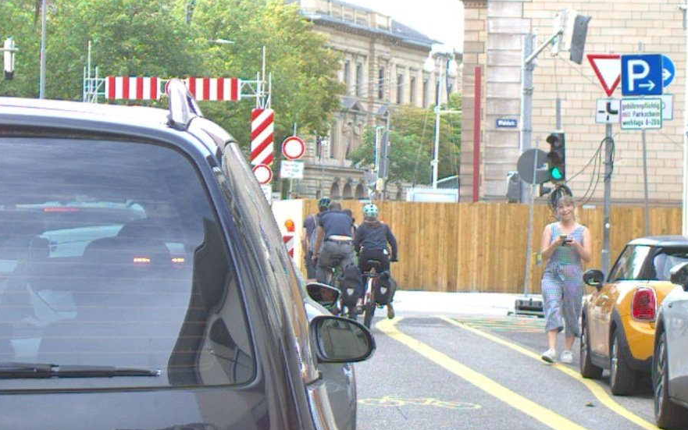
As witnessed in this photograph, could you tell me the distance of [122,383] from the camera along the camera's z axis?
5.55 meters

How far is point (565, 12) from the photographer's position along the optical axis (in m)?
64.7

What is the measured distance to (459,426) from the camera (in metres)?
19.4

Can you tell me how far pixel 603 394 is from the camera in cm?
2391

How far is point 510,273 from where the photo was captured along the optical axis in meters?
59.6

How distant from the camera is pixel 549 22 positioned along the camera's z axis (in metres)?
64.8

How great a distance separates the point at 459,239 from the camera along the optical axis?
59729 mm

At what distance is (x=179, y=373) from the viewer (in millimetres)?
4813

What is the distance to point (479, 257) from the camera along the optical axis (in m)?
59.6
